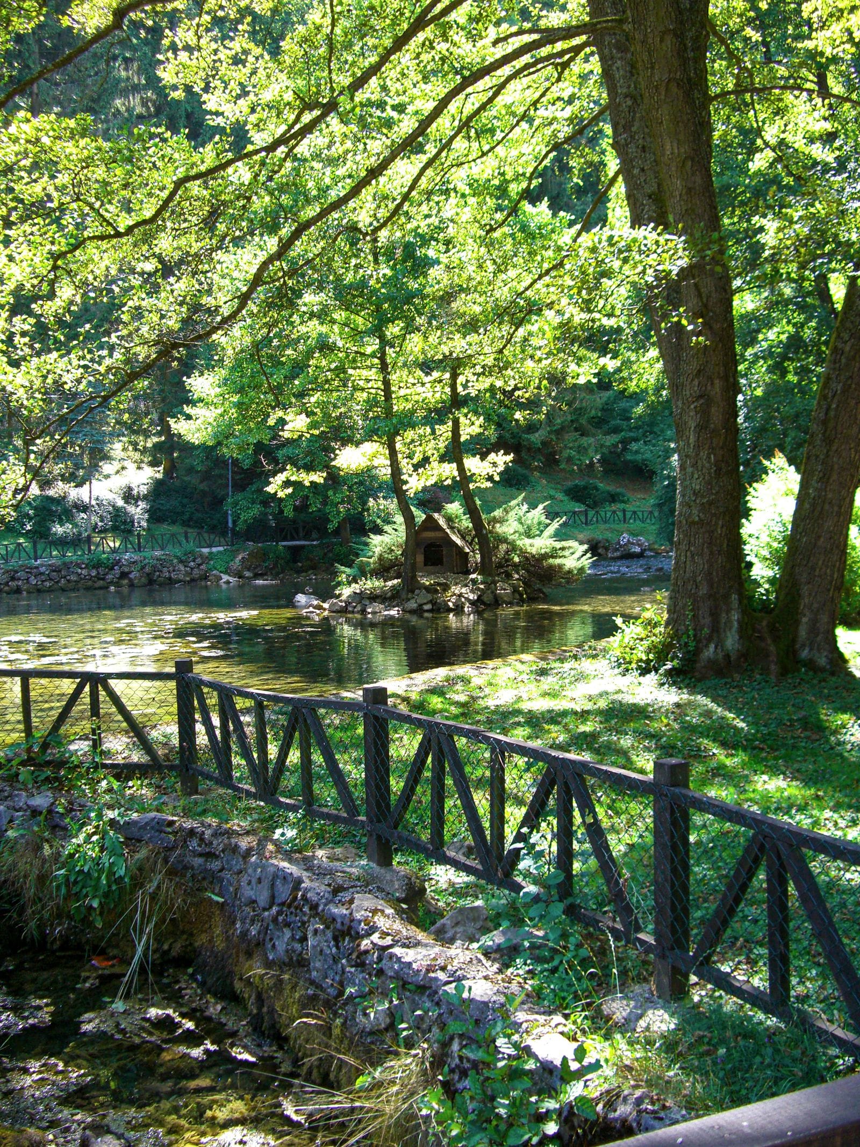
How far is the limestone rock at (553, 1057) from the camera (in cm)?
336.1
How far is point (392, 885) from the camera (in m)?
5.254
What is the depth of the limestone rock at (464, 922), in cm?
466.4
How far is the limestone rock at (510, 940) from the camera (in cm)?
429.3
